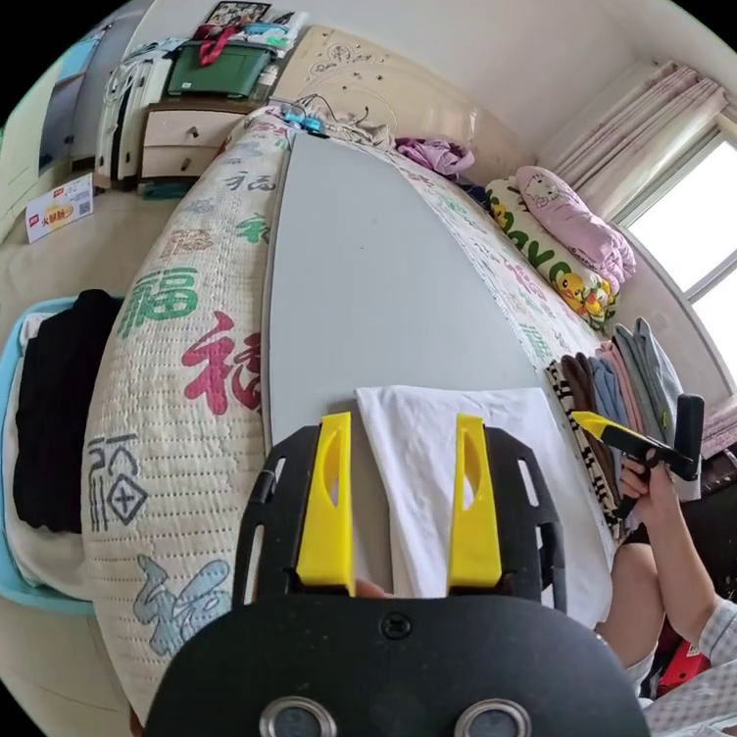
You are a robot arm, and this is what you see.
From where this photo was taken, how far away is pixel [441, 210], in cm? 92.7 centimeters.
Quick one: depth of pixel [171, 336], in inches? 8.9 inches.
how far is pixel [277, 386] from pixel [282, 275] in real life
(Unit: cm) 15.4 centimeters.
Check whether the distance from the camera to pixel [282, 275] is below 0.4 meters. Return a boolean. True
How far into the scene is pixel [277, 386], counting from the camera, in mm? 226 millimeters.
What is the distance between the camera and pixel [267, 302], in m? 0.286 meters.
